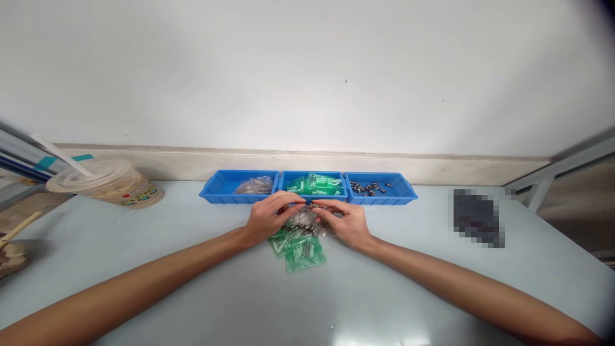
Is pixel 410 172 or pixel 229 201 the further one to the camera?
pixel 410 172

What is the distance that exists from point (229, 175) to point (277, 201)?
0.206 metres

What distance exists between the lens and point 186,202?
0.387m

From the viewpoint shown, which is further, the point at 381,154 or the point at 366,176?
the point at 366,176

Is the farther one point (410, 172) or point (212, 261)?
point (410, 172)

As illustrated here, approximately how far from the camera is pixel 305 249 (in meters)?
0.267

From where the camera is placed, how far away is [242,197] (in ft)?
1.021

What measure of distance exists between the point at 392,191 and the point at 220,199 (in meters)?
0.409

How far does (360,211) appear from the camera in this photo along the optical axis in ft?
0.811

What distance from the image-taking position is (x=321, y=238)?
28.6cm

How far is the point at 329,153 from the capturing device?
13.30 inches

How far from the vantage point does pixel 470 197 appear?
0.429 metres

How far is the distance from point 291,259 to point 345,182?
0.705 feet

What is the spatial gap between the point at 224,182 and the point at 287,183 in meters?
0.151

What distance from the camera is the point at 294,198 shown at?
0.246 meters

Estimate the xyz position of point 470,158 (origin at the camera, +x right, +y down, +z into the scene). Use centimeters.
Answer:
(37.4, -3.9, 35.9)

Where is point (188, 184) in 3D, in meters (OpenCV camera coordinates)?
(-0.329, 0.046, 0.393)

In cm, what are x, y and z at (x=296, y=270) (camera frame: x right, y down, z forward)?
(-2.8, 20.9, 23.9)

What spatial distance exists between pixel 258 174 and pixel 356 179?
0.820 feet

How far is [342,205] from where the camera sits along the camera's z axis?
0.254 m

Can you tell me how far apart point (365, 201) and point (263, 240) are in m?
0.229
